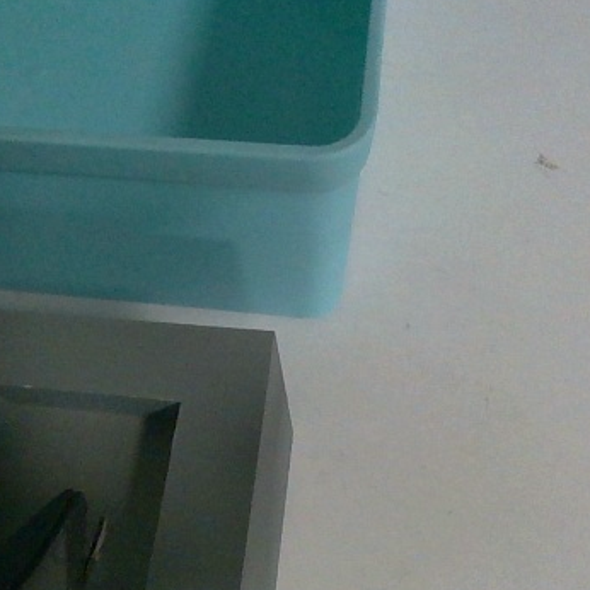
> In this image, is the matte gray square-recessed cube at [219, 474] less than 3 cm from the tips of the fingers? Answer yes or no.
no
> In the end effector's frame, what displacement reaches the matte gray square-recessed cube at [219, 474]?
left by 2.1 cm, then down by 3.2 cm, then forward by 4.2 cm
